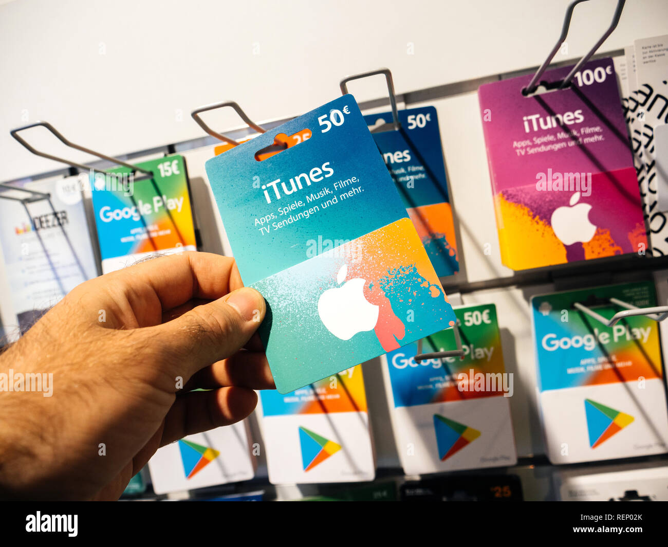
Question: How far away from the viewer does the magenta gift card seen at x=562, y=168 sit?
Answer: 30 cm.

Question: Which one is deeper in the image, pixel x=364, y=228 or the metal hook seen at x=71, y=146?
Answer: The metal hook seen at x=71, y=146.

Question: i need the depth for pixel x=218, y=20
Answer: 35 cm.

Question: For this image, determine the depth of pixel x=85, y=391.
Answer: 21 cm.

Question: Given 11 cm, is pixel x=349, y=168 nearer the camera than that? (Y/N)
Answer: N.

